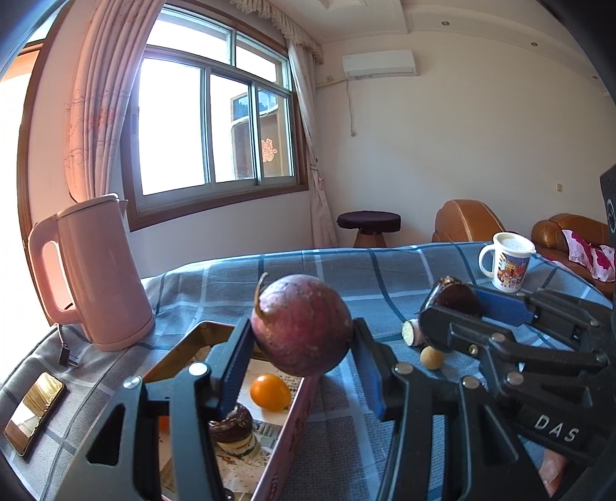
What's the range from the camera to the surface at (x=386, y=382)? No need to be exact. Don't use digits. Seventy-one millimetres.
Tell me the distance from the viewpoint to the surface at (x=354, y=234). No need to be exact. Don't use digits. Two thousand five hundred thirty millimetres.
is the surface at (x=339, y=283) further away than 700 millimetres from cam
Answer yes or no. No.
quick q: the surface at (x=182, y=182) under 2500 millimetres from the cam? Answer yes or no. Yes.
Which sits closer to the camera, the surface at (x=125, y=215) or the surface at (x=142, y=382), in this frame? The surface at (x=142, y=382).
